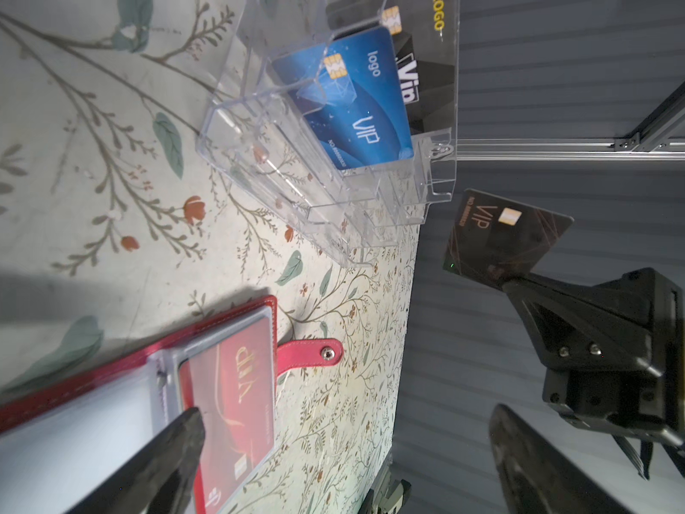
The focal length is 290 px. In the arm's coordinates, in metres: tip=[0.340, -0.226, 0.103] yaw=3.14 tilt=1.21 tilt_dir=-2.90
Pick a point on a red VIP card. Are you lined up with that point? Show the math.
Red VIP card: pixel (241, 391)
Where the gripper would land, going straight down: (187, 370)
Offset right in the picture ≈ 0.028 m
Offset up in the picture ≈ -0.028 m
Picture right, in the arm's axes = (cos(yaw), sin(yaw)) = (cos(3.14), sin(3.14)) = (-1.000, 0.002)
Picture up, in the arm's axes = (-sin(yaw), cos(yaw)) = (-0.002, -1.000)
Move = offset right × picture right + offset up × picture up = 0.028 × (-1.000, 0.002) + (-0.028) × (-0.002, -1.000) = (-0.028, 0.028) m
Goal = tip + move = (0.340, -0.226) + (-0.028, 0.028) = (0.312, -0.198) m
Distance to move = √((-0.028)² + 0.028²) = 0.040 m
Lined up (within 0.02 m)? 0.040 ≥ 0.02, so no
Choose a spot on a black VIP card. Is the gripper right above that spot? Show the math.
Black VIP card: pixel (507, 240)
Where the gripper would land, going straight down: (187, 370)
Offset right in the picture ≈ 0.124 m
Offset up in the picture ≈ 0.038 m
Picture right, in the arm's axes = (cos(yaw), sin(yaw)) = (cos(3.14), sin(3.14)) = (-1.000, 0.002)
Picture up, in the arm's axes = (-sin(yaw), cos(yaw)) = (-0.002, -1.000)
Move = offset right × picture right + offset up × picture up = 0.124 × (-1.000, 0.002) + 0.038 × (-0.002, -1.000) = (-0.124, -0.038) m
Goal = tip + move = (0.340, -0.226) + (-0.124, -0.038) = (0.216, -0.264) m
Distance to move = √((-0.124)² + (-0.038)²) = 0.130 m
Lined up (within 0.02 m)? 0.130 ≥ 0.02, so no
